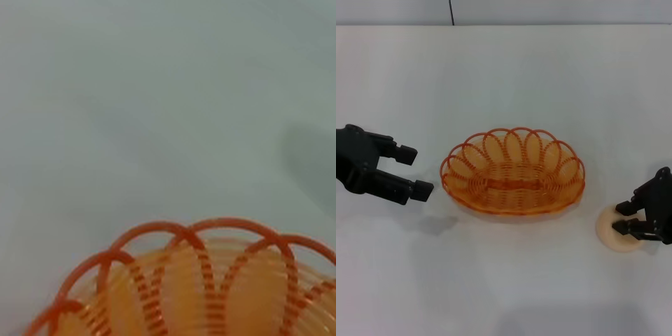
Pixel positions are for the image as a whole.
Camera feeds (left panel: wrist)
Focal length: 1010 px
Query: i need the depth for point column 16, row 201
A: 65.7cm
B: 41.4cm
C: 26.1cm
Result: B
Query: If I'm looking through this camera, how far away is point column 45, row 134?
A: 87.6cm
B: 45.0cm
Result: B
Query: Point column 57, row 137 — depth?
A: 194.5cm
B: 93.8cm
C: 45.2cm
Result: C
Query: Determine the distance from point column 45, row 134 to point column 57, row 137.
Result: 0.5cm.
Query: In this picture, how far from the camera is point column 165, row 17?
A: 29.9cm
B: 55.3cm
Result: B
